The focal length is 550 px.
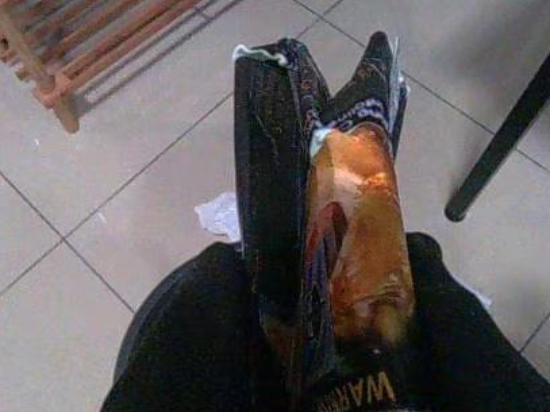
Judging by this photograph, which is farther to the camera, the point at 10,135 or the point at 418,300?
the point at 10,135

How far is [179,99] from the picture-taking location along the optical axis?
2.797 feet

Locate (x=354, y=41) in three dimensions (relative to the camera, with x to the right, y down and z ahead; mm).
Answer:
(126, -262, 876)

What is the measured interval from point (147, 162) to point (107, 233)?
12.2cm

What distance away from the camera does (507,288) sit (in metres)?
0.723

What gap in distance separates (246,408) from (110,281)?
0.718 meters

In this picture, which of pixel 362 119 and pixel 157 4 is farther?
pixel 157 4

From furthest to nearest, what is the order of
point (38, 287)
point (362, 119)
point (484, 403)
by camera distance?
point (38, 287) > point (362, 119) > point (484, 403)

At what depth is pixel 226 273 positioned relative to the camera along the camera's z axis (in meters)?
0.083

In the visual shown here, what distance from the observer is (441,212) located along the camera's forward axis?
76.8cm

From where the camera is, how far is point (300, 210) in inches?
3.72

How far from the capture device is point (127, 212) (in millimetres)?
787

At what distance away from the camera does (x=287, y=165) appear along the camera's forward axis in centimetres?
9.8

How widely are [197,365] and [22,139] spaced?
0.869 meters

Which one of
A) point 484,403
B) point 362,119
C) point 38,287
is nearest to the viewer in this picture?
point 484,403

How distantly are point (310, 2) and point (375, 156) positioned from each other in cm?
88.9

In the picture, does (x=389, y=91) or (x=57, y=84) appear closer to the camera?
(x=389, y=91)

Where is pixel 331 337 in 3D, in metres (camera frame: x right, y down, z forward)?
(0.008, 0.018, 0.073)

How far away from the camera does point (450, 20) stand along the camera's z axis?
0.890m

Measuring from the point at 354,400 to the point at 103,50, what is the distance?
82.8cm

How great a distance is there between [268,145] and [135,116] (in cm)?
78.7

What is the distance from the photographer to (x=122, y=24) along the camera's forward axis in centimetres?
89.6

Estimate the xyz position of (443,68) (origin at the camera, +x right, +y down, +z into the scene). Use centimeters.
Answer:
(26.1, -21.4, 85.5)
